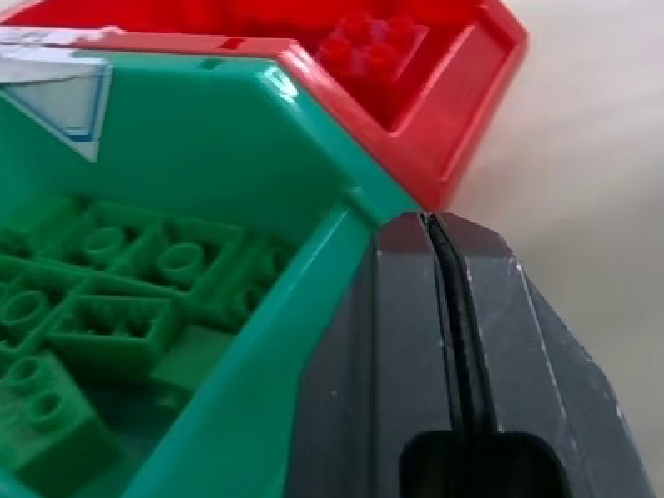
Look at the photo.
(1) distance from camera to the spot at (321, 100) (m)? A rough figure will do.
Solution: 0.19 m.
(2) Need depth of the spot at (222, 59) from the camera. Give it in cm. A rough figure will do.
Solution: 19 cm.
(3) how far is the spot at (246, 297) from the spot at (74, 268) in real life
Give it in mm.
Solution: 59 mm.
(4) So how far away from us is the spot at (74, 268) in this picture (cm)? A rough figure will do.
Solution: 22 cm.
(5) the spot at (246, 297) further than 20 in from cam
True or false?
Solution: False.
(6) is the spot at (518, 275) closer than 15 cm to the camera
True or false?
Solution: True.
